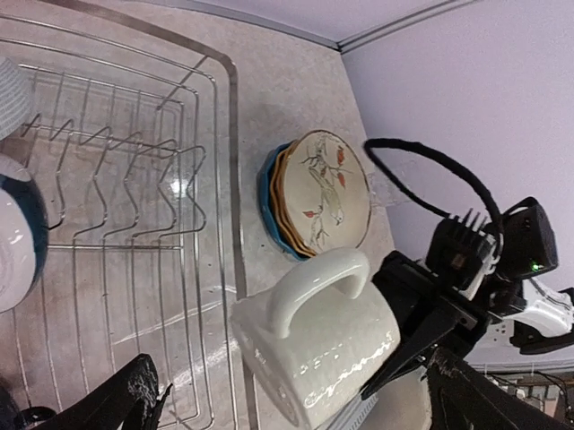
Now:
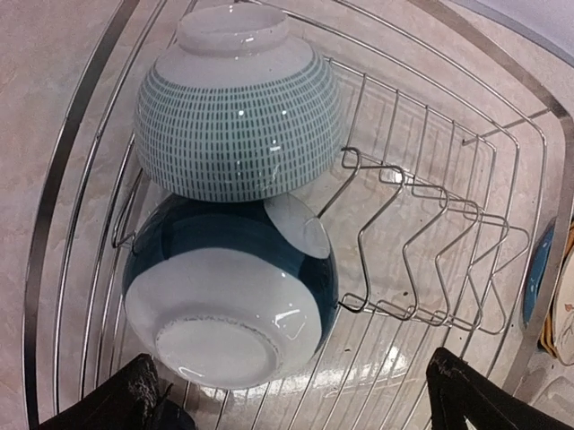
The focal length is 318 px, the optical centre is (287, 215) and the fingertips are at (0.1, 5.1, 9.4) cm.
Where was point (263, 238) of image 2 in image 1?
out of view
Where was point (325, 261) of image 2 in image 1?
[24, 184]
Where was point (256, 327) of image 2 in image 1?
out of view
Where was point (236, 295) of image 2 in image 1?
out of view
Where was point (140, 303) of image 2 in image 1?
out of view
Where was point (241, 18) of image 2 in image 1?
out of view
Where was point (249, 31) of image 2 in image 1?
out of view
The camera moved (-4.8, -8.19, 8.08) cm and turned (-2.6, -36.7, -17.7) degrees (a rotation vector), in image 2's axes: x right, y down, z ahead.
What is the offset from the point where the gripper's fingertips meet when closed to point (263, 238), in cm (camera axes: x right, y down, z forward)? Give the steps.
Match in image 1: out of view, so can't triangulate
Depth ≈ 12.1 cm
Right of the camera = (x - centre x) × depth / focal length = (263 - 287) × 12.1 / 318 = -0.9 cm
Down from the camera = (y - centre y) × depth / focal length = (238 - 215) × 12.1 / 318 = 0.9 cm
From the fingertips = (right, down, depth) - fingertips = (-0.9, 0.9, 12.1) - (0.1, 5.1, 9.4) = (-1.0, -4.2, 2.7) cm
Between the fingers? no
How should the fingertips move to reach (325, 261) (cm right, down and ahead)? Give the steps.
Match in image 1: (24, 184)
Lens distortion: too large to triangulate
Depth ≈ 13.8 cm
Right of the camera = (x - centre x) × depth / focal length = (325 - 287) × 13.8 / 318 = 1.6 cm
Down from the camera = (y - centre y) × depth / focal length = (261 - 215) × 13.8 / 318 = 2.0 cm
From the fingertips = (right, down, depth) - fingertips = (1.6, 2.0, 13.8) - (0.1, 5.1, 9.4) = (1.5, -3.1, 4.4) cm
Between the fingers? no
